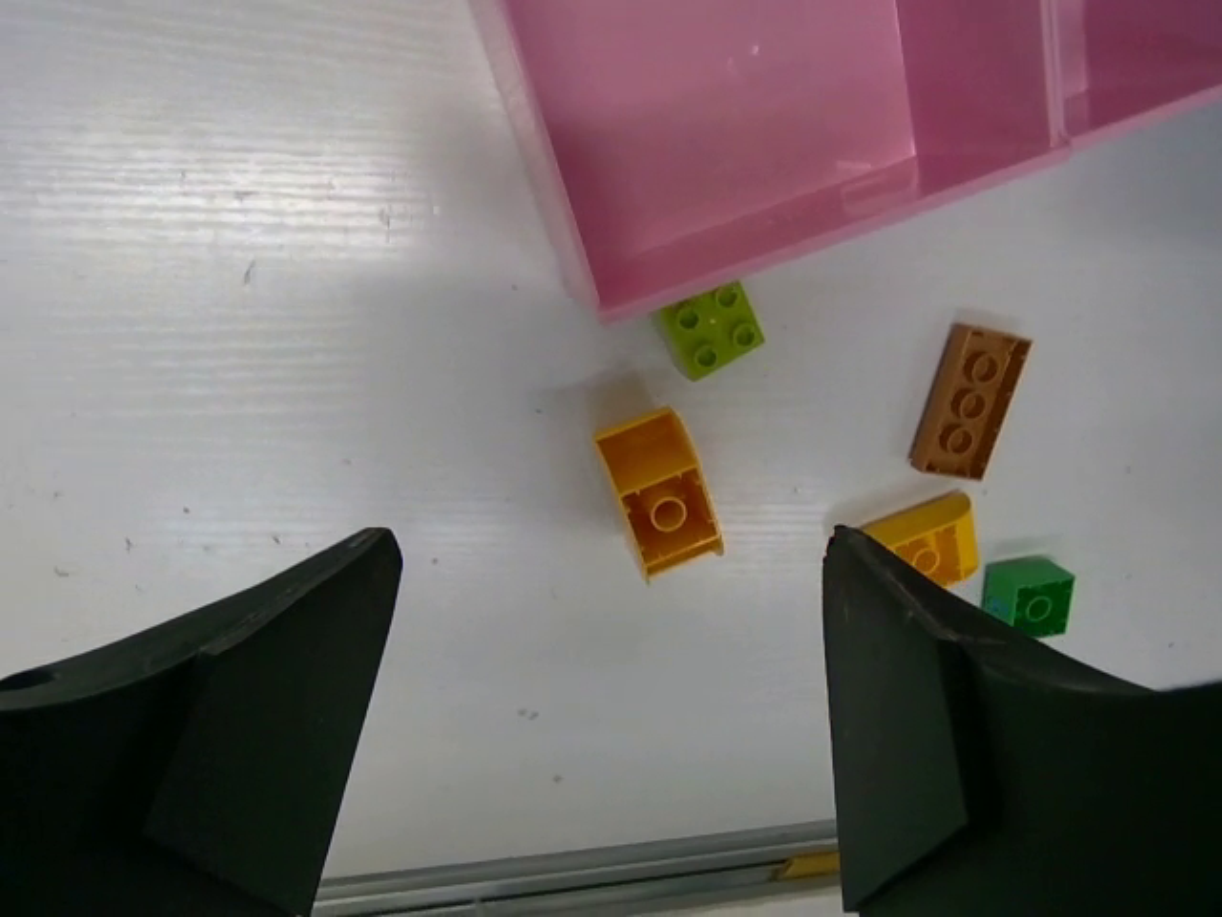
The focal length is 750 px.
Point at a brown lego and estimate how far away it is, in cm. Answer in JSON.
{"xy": [982, 362], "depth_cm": 31.5}
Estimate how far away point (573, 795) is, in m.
0.353
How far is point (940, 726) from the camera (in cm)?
8.0
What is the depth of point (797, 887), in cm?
39.8
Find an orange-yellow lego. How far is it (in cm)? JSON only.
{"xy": [652, 463], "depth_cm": 26.9}
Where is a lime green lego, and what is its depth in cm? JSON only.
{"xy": [711, 329], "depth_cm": 27.3}
